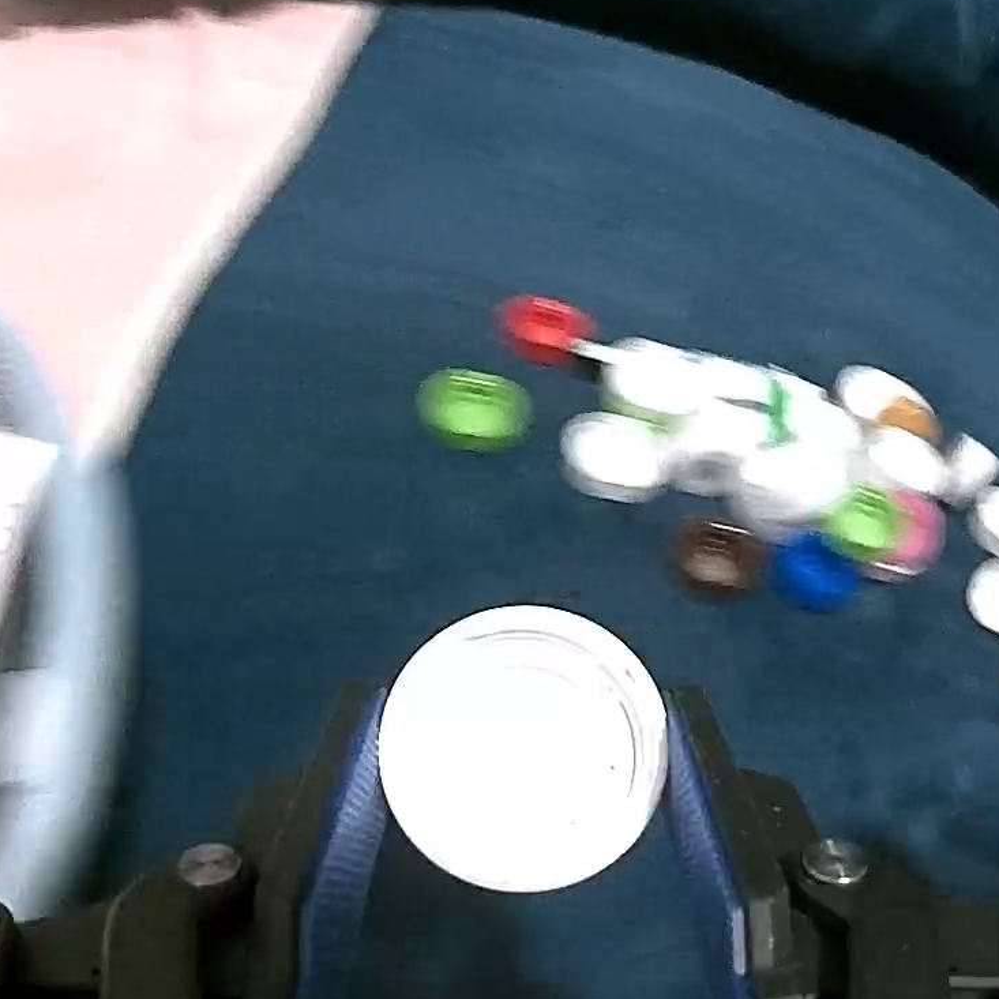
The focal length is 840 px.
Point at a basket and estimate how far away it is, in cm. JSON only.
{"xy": [29, 758], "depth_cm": 13.5}
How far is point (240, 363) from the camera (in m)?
0.297
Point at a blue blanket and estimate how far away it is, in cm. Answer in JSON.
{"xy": [810, 161], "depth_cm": 48.6}
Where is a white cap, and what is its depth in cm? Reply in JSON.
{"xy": [522, 747], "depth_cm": 10.3}
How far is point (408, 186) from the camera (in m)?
0.382
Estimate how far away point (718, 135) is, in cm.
47.5
